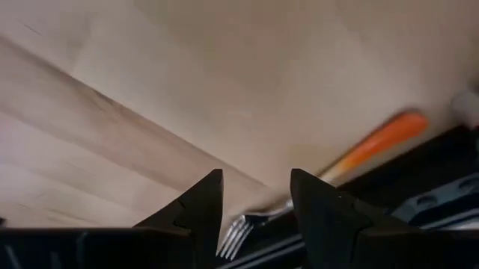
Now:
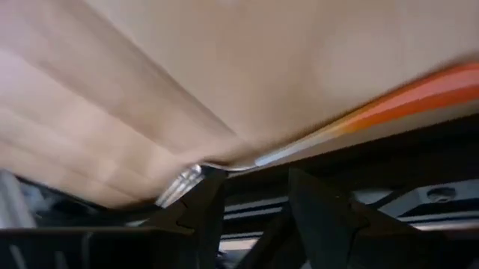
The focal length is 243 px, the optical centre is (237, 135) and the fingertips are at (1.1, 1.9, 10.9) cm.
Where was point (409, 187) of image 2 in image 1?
[401, 199]
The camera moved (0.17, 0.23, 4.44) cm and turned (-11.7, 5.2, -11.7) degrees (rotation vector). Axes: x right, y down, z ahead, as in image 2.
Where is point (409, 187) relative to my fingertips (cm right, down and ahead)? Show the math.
Same point in image 1: (401, 199)
Lens distortion: small
Corrected for the turn = (401, 199) rotated by (11.7, -5.2, 11.7) degrees = (355, 173)
Parallax in x = 355 - 409 = -54 px
Pixels from centre = 355 - 237 = 118 px
Depth = (focal length * move right - pixels from centre * move ahead) / parallax = (243 * 0.17 - 118 * 4.44) / (-54) = (41.31 - 523.92) / (-54) = -482.61 / (-54) = 8.9 cm
Right of the camera = (x - centre x) * depth / focal length = (409 - 237) * 8.9 / 243 = 6.3 cm
Down from the camera = (y - centre y) * depth / focal length = (187 - 135) * 8.9 / 243 = 1.9 cm
From the fingertips = (right, down, depth) - fingertips = (6.3, 1.9, 8.9) - (1.1, 1.9, 10.9) = (5.2, 0.0, -2.0) cm
If I closed now, would that point be between the fingertips? no
